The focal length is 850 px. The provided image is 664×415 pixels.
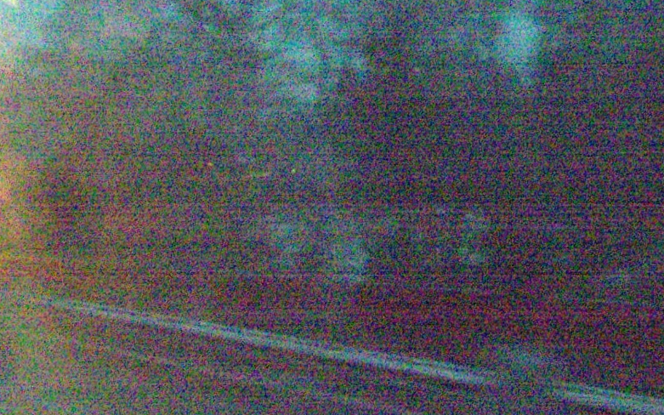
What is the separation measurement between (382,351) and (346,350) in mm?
1531

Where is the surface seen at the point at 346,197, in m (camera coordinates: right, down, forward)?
(0.84, -0.50, 44.70)

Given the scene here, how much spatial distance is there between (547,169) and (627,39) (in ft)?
52.0

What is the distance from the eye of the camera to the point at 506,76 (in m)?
53.2

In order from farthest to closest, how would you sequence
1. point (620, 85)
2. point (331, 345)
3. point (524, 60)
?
point (524, 60)
point (620, 85)
point (331, 345)

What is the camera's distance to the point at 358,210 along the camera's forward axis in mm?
45765

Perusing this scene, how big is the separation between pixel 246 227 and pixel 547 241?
66.9 feet

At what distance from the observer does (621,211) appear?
44685 millimetres

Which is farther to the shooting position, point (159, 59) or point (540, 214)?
point (540, 214)

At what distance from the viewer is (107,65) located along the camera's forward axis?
2103 inches

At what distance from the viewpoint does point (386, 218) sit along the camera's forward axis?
44.2 metres

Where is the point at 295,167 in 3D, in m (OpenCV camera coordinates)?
(-2.45, -2.68, 59.71)

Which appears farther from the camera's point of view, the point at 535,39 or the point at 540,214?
the point at 540,214

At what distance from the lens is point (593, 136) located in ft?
202

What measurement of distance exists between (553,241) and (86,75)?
32.9 m

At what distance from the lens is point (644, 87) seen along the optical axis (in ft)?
137

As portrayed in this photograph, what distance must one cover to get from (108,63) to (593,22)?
2908cm

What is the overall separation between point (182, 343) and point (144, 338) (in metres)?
1.70

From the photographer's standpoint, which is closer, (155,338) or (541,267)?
(155,338)

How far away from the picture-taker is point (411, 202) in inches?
1759

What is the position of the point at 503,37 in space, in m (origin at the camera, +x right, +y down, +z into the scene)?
(9.04, -8.62, 43.72)

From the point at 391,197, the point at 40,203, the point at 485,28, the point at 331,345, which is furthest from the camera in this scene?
the point at 40,203

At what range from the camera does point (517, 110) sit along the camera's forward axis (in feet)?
152
